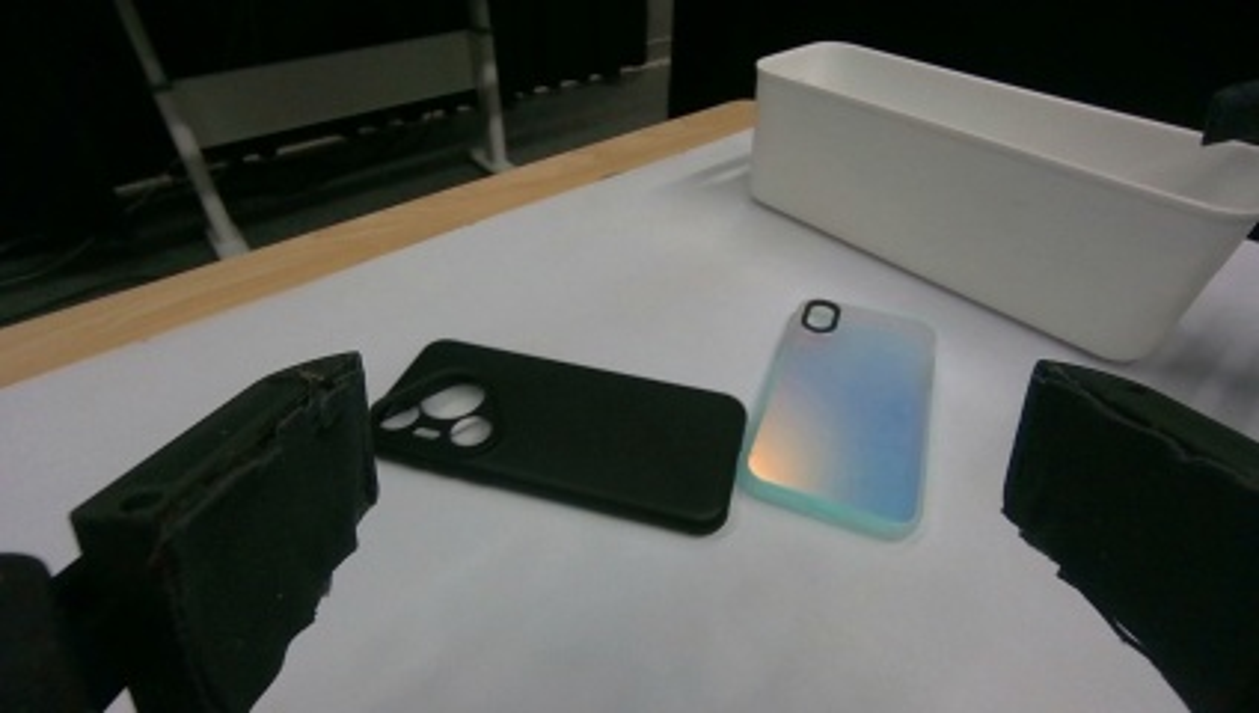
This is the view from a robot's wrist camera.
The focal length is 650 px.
**Question:** Tell me whether the iridescent phone case at [832, 461] is left or right of the long white bin at [1061, 206] in the image.
**Answer:** Left

**Question:** Keeping the long white bin at [1061, 206] where it is, which way must the black phone case at [610, 441] be moved to reach it, right or left?
**Answer:** Right

**Question:** To get the long white bin at [1061, 206] to the black phone case at [610, 441], which way does it have to go in the frame: down or up?
**Answer:** Down

